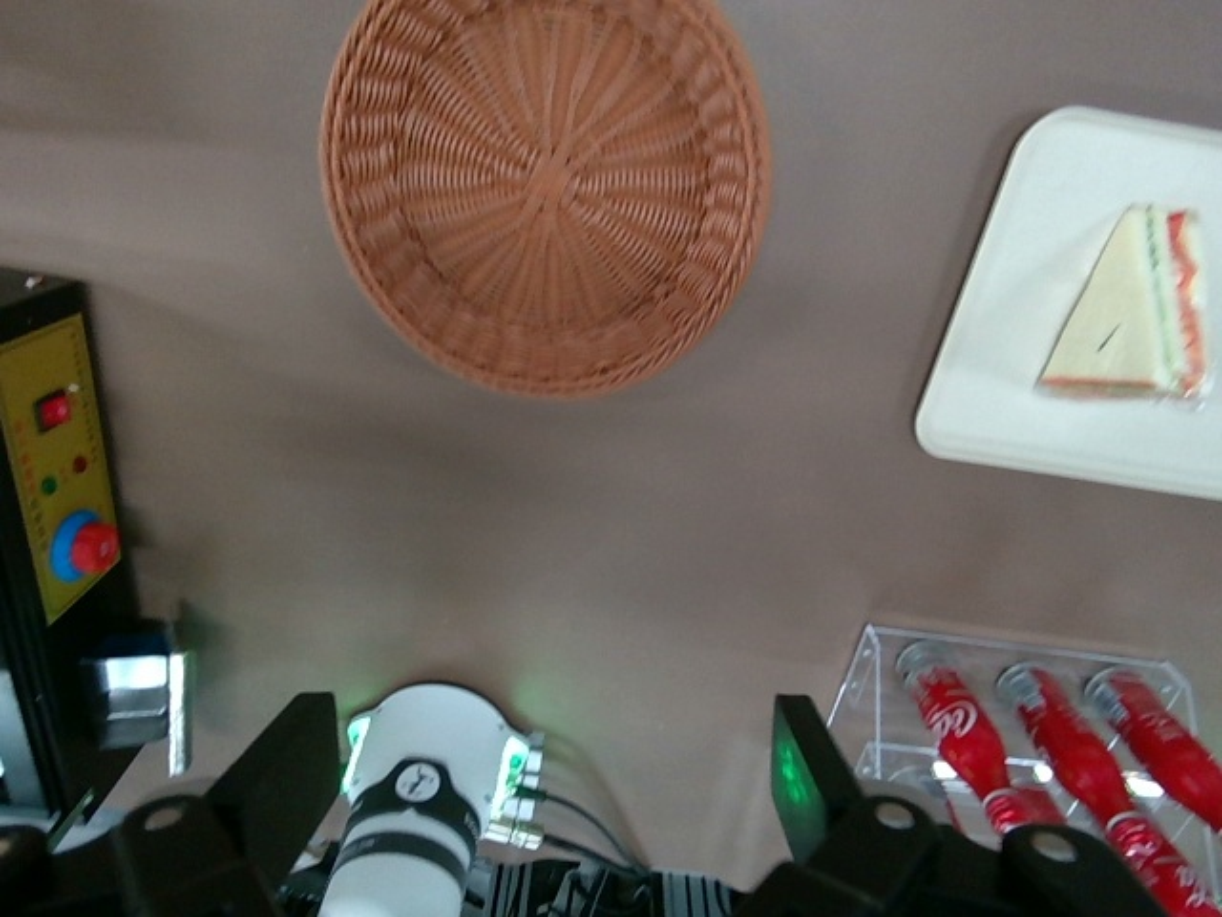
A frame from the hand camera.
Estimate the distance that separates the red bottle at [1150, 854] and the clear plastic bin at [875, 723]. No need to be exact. Around 0.25 meters.
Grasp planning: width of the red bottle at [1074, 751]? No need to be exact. Around 0.05 meters.
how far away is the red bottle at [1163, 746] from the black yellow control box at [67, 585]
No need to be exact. Around 0.92 meters.
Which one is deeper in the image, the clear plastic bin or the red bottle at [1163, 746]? The clear plastic bin.
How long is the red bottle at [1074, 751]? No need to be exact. Around 0.15 meters.
